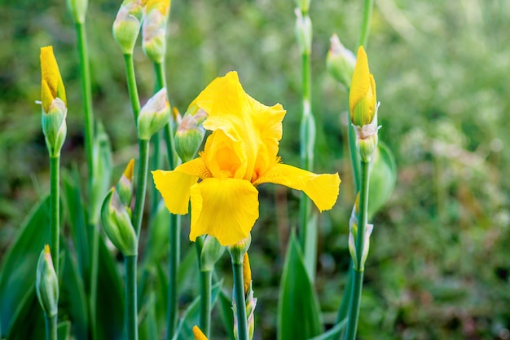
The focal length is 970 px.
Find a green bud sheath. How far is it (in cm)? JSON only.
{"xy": [47, 284], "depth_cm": 58.9}
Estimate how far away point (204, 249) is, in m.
0.57
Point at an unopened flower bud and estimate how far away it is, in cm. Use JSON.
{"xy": [363, 107], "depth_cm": 54.9}
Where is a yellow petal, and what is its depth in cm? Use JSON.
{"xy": [243, 122], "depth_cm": 52.3}
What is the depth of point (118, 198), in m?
0.60
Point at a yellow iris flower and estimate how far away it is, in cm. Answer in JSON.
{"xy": [235, 166], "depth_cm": 52.4}
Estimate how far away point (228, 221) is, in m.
0.50
